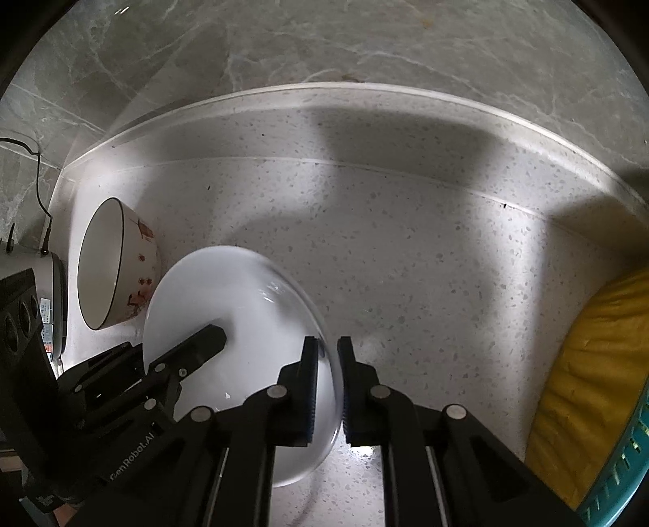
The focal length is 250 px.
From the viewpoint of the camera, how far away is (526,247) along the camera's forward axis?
11.2cm

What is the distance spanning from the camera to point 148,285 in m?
0.16

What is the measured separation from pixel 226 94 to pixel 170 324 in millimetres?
142

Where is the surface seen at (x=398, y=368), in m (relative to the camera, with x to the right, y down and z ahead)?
(0.040, 0.048, 0.125)

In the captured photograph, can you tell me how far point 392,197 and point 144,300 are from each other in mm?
191

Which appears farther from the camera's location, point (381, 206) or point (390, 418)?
point (381, 206)

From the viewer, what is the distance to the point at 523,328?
108mm

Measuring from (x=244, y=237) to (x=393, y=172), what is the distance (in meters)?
0.10

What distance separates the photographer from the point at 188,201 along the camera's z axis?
0.566ft

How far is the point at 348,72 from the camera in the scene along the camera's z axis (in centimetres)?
8.4

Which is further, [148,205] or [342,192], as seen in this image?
[148,205]

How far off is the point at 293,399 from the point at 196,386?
108mm

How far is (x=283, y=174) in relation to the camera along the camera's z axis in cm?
15.2

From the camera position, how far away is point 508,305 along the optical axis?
0.368ft

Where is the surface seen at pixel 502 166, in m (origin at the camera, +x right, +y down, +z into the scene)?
(0.090, -0.058, 0.093)

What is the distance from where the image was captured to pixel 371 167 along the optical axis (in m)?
0.14

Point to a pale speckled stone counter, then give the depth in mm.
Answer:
(405, 243), 130 mm

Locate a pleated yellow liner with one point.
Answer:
(587, 365)

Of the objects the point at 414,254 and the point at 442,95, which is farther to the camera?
the point at 414,254
